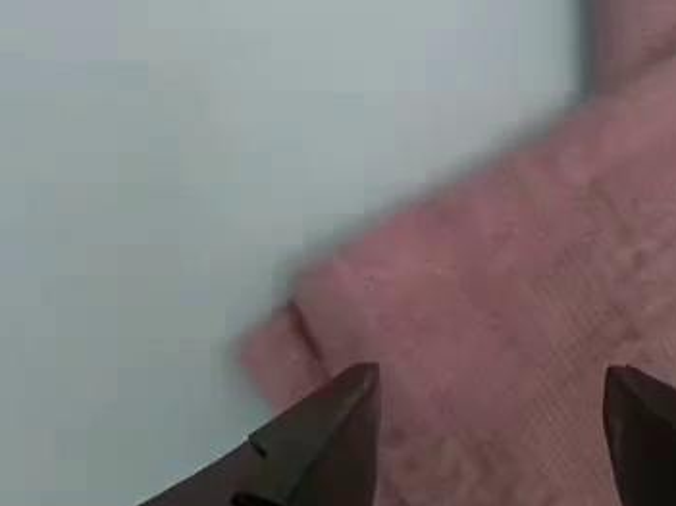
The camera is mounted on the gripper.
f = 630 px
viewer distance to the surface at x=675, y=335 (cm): 14.8
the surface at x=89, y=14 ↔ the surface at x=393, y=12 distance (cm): 6.9
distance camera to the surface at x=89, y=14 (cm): 14.9
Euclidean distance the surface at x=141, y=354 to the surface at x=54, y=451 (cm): 2.6
